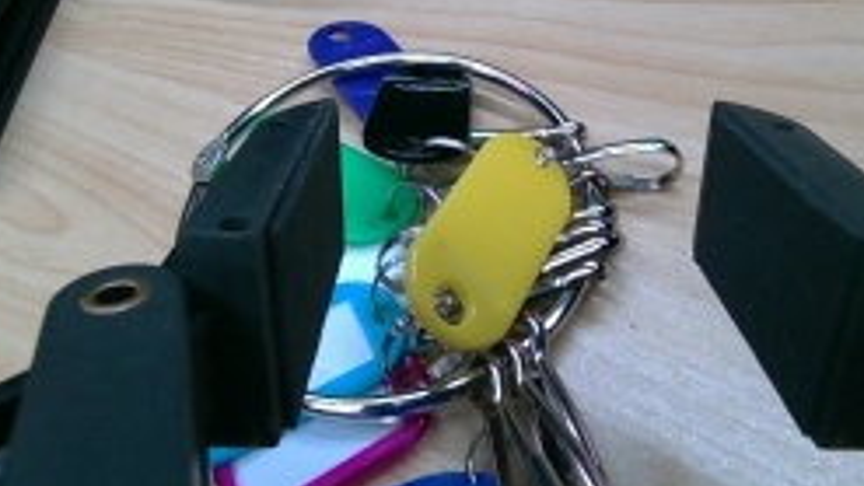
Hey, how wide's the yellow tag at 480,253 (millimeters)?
21
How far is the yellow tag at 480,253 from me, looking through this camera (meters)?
0.127
